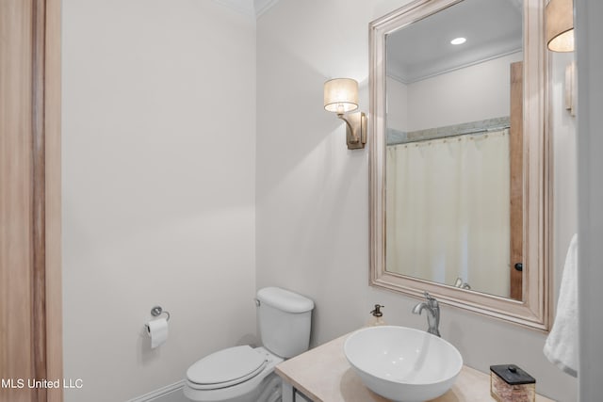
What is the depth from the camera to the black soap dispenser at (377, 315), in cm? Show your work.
Opposite edges: (377, 303), (377, 325)
Physical size across the line of sight ≈ 9.4 cm
Size in the image = 325 - 303 = 22 px
Focal length ≈ 310 px
Depth = focal length · physical size / size in the image = 310 · 9.4 / 22 = 132.5 cm
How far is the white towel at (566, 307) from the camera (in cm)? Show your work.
Opposite edges: (574, 235), (573, 376)
Physical size across the line of sight ≈ 36.3 cm
Size in the image = √((574 - 573)² + (376 - 235)²) = 141 px
Depth = focal length · physical size / size in the image = 310 · 36.3 / 141 = 79.8 cm
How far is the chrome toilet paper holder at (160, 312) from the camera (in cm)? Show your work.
Opposite edges: (150, 313), (169, 313)
Physical size across the line of sight ≈ 11.3 cm
Size in the image = 169 - 150 = 19 px
Depth = focal length · physical size / size in the image = 310 · 11.3 / 19 = 184.4 cm
